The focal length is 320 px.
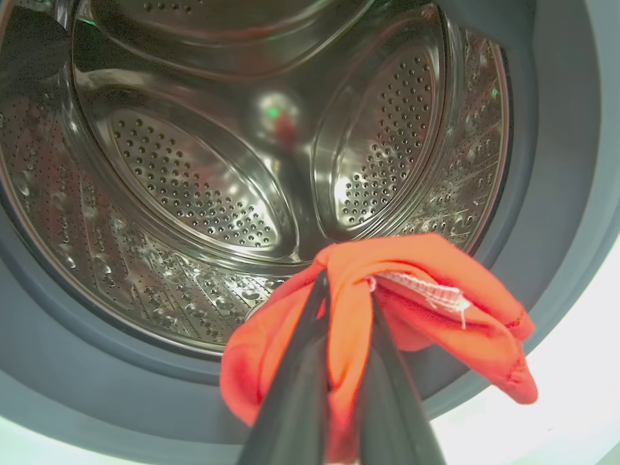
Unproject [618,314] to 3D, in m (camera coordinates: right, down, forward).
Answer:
(0.181, 0.048, 0.159)

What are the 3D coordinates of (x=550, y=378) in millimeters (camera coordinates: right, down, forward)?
(160, 98, 185)

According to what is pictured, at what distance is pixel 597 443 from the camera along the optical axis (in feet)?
0.626

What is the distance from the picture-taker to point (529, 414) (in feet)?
0.663

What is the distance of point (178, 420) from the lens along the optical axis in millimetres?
216

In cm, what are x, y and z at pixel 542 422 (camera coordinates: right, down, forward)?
(17.1, 14.0, 20.2)

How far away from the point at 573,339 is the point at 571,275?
0.140 ft

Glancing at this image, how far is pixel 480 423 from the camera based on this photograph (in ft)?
0.693

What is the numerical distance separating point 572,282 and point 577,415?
0.111 metres

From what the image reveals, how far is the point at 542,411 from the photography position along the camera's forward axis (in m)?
0.199

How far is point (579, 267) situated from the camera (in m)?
0.162

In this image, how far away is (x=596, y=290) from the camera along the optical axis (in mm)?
159

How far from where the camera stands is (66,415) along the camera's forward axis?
19.6 centimetres

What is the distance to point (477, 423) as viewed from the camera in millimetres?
211

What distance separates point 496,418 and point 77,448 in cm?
29.0

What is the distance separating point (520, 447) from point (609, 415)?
0.220ft
